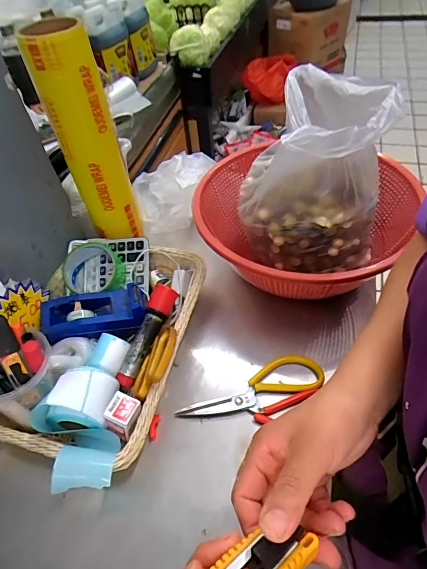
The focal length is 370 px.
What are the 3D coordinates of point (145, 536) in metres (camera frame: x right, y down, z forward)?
(-0.077, 0.288, 0.427)

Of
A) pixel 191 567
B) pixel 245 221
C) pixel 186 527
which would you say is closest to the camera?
pixel 191 567

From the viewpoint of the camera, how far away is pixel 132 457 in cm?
42.3

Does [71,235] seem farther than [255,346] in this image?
Yes

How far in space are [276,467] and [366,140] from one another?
33.3 cm

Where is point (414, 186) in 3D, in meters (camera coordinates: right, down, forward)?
(0.330, -0.161, 0.616)

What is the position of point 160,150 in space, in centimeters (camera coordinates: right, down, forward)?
(-18.9, -47.8, 133.4)

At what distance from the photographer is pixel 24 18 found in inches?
36.87

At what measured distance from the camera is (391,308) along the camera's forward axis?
1.034 ft

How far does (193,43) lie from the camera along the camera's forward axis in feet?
4.594

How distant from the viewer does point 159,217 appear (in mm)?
752

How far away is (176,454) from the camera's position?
1.600 ft

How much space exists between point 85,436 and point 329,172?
1.476ft

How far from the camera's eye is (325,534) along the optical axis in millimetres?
242

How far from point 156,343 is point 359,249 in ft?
1.081

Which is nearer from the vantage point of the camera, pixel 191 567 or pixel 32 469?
pixel 191 567

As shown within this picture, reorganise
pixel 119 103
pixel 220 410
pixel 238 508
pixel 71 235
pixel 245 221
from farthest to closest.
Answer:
pixel 119 103 > pixel 71 235 > pixel 245 221 > pixel 220 410 > pixel 238 508

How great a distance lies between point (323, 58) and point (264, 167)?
6.197 feet

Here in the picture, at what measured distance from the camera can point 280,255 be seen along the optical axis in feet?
1.842

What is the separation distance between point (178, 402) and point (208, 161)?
45.9 cm

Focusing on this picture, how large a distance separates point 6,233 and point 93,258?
0.497 feet

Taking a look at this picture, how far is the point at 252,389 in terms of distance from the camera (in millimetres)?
522

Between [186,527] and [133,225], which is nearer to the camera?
[186,527]
